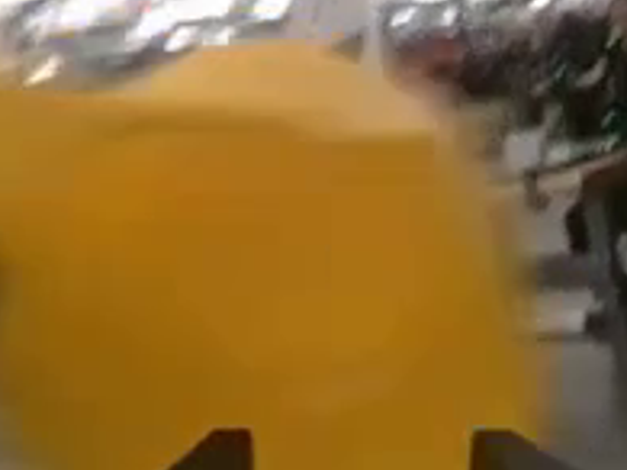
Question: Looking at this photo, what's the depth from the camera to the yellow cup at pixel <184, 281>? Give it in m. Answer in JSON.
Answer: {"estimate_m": 0.137}

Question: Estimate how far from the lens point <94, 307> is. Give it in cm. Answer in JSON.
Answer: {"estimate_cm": 13.7}

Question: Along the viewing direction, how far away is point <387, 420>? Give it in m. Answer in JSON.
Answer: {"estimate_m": 0.136}

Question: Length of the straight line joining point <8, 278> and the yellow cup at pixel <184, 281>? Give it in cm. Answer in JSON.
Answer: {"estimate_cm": 2.4}

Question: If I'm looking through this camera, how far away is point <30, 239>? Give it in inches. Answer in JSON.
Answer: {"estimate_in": 5.4}

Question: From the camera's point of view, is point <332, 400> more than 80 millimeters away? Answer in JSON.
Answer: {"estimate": true}

